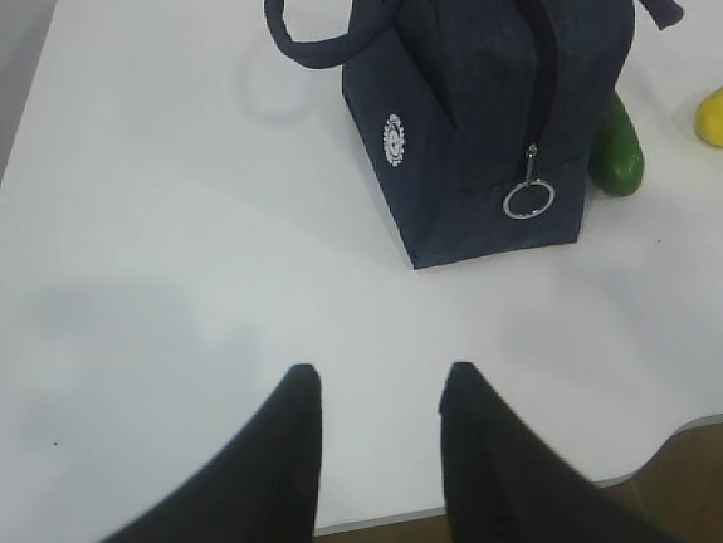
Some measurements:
Say whether the white round logo @ (394, 140) is located less than 600 mm from the camera that shot this. yep
Quick one: depth of point (347, 324)? Measure in millimeters. Depth: 429 mm.
What is the Euclidean distance between point (273, 407) and the white round logo @ (394, 140)? Measure in millimeters. I get 351 mm.
Find the depth of point (125, 510). Measure in millimeters. The depth is 368 mm.
How much distance separates the camera from point (419, 201)? Measure in millimeters. Estimated at 407 mm.
Point (709, 356) or point (372, 216): which one is farther away from the camera? Point (372, 216) is farther.
